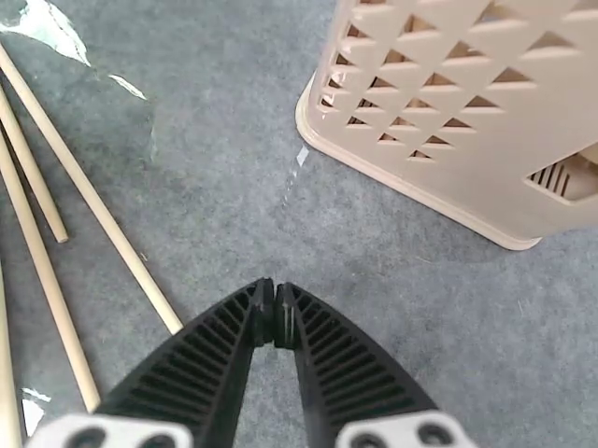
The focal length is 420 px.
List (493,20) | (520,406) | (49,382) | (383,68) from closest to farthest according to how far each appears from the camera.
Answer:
(493,20), (383,68), (49,382), (520,406)

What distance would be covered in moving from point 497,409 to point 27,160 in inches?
9.60

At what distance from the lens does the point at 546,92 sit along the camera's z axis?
0.122 meters

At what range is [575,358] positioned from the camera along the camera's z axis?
214mm

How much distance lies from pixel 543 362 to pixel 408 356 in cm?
7.1

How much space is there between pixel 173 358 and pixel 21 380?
0.392ft

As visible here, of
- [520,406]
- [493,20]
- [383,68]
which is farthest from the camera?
[520,406]

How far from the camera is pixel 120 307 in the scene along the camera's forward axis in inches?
7.20

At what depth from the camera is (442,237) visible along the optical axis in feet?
0.714

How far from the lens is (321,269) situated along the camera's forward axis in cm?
20.3

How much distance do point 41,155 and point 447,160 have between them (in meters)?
0.180

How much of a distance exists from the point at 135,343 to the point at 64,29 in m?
0.157

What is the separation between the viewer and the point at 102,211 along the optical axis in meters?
0.188

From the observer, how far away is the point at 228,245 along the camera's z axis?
7.78 inches

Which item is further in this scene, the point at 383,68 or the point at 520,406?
the point at 520,406

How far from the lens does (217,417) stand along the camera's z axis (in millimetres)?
82

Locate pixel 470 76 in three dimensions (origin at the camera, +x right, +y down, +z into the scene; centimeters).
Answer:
(5.0, -4.5, 12.9)

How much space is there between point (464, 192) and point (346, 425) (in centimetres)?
14.5

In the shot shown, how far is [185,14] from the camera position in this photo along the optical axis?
22.2cm

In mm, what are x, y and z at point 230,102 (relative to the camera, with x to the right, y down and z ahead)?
(-39, -62, 215)

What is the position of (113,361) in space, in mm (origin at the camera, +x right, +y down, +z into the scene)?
(-81, 57, 177)

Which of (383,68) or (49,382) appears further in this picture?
(49,382)

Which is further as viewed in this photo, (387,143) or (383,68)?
(387,143)
